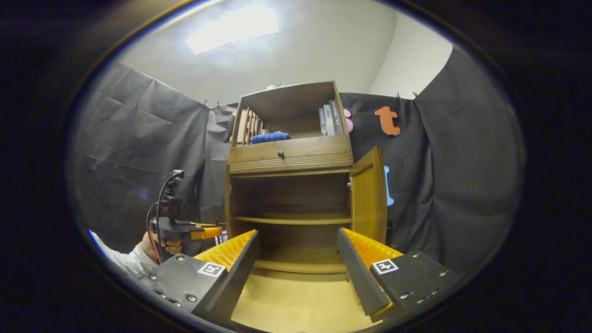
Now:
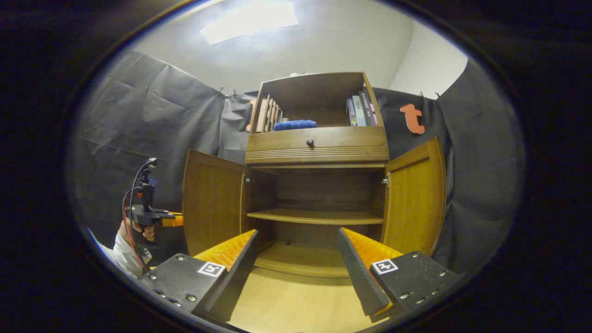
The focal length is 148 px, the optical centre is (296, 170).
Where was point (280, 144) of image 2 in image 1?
[256, 156]
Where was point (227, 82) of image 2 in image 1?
[211, 93]
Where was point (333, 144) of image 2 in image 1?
[301, 154]
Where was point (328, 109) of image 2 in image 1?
[305, 117]
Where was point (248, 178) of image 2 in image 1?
[231, 187]
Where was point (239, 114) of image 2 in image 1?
[223, 126]
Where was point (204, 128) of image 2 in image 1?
[191, 142]
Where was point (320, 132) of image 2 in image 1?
[290, 143]
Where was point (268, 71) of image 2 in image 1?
[250, 81]
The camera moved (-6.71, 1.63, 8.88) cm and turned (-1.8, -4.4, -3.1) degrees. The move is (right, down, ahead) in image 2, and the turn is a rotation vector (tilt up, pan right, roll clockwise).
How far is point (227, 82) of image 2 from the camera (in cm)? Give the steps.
Match in image 1: (211, 93)
Lens distortion: too large to triangulate
Depth by eye: about 209.9 cm
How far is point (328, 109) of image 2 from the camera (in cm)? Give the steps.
Match in image 1: (305, 117)
Lens distortion: too large to triangulate
Depth by eye: about 103.6 cm
